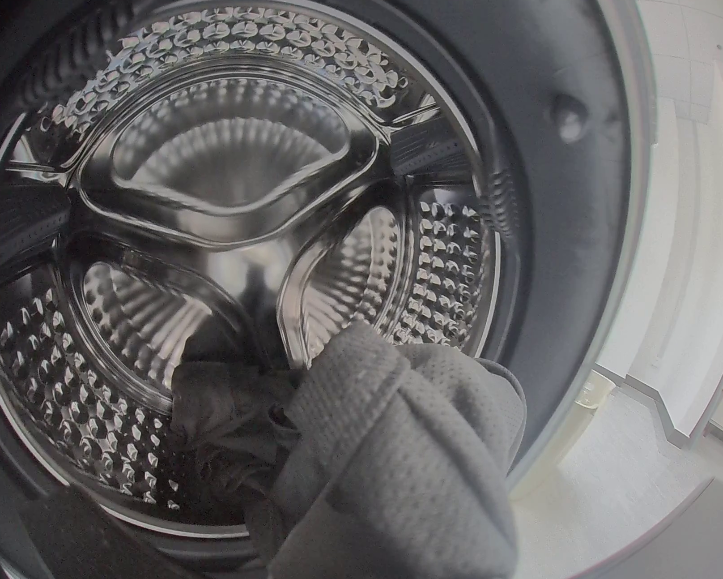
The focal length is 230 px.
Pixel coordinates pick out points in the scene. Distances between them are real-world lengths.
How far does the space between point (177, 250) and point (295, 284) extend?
0.142 meters

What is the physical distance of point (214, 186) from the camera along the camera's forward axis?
0.745ft

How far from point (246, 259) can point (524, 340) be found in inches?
10.94

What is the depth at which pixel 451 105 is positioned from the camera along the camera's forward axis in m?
0.091

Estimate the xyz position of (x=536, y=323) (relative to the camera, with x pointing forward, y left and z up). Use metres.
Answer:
(0.119, -0.108, -0.020)

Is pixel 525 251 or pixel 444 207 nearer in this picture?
pixel 525 251

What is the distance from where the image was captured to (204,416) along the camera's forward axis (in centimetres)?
19.9

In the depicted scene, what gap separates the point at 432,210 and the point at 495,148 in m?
0.238

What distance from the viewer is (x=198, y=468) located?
168 mm

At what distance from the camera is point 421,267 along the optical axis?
37.1 centimetres

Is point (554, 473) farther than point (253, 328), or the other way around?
point (554, 473)

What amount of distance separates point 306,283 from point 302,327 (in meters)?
0.065

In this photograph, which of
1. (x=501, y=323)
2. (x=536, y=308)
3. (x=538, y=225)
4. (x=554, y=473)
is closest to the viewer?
(x=538, y=225)

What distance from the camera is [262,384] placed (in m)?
0.258

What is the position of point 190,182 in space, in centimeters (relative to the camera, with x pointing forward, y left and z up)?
(21.5, 18.9, 11.8)

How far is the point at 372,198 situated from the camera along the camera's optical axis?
33.2cm

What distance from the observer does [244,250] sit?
25.0cm

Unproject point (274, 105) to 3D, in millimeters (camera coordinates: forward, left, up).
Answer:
(239, 113, 228)

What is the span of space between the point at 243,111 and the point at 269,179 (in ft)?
0.315

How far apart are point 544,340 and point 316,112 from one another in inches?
13.74

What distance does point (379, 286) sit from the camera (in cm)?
40.4

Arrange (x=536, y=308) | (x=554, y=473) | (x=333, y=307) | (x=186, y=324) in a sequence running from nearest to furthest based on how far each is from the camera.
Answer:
(x=536, y=308) < (x=186, y=324) < (x=333, y=307) < (x=554, y=473)

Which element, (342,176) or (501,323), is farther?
(342,176)
